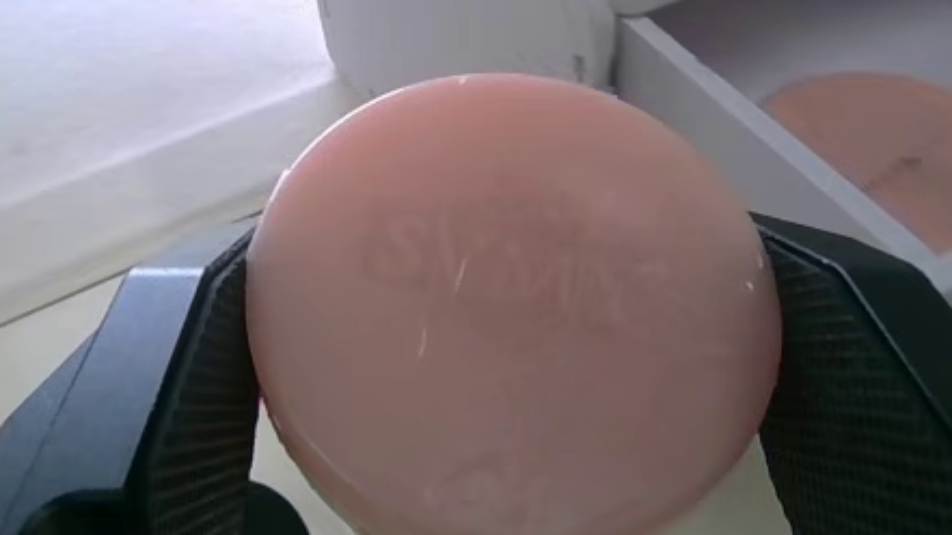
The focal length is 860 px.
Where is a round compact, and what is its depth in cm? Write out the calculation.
Pixel: (514, 316)
Edges: (352, 115), (663, 523)
Apparent span = sqrt((663 - 352)^2 + (523 - 115)^2) = 513 px
Real span: about 5.3 cm
Distance from the camera = focal length * real span / apparent span = 860 * 5.3 / 513 = 8.9 cm
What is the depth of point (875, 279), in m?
0.077
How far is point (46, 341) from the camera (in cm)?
27.5
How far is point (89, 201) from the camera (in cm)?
32.4
